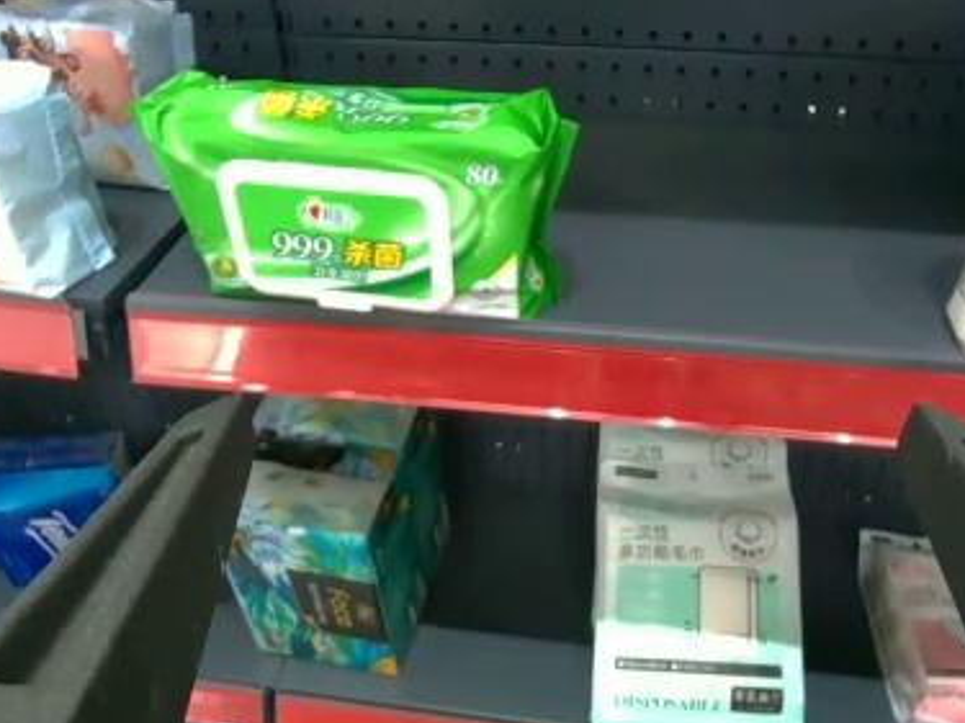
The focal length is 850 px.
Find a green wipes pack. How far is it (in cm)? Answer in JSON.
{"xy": [361, 194], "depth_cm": 39.1}
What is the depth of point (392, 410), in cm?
70.2
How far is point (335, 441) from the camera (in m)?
0.671
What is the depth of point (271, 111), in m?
0.392
